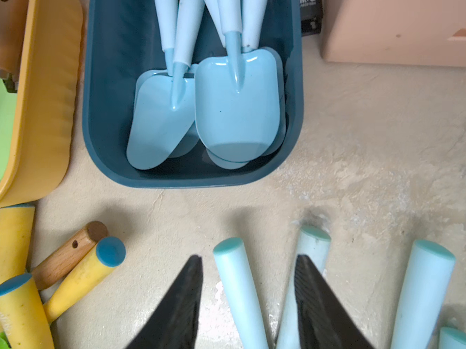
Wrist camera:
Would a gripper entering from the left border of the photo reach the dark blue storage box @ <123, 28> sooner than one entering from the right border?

yes

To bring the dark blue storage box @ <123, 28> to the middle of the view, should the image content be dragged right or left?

right

